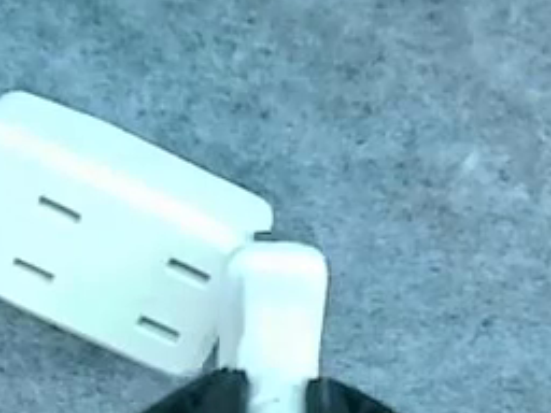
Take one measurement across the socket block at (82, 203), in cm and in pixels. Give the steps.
Actual span ≈ 3.2 cm
Opposite edges: (31, 312), (118, 130)
Apparent span = √((118 − 31)² + (312 − 130)²) = 202 px
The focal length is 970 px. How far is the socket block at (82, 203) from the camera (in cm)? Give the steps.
Depth = focal length × actual span ÷ apparent span = 970 × 3.2 ÷ 202 = 15.4 cm
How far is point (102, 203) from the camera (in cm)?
14.9
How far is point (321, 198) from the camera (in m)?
0.170
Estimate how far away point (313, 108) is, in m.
0.163
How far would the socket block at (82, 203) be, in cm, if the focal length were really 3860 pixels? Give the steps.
Depth = focal length × actual span ÷ apparent span = 3860 × 3.2 ÷ 202 = 61.1 cm
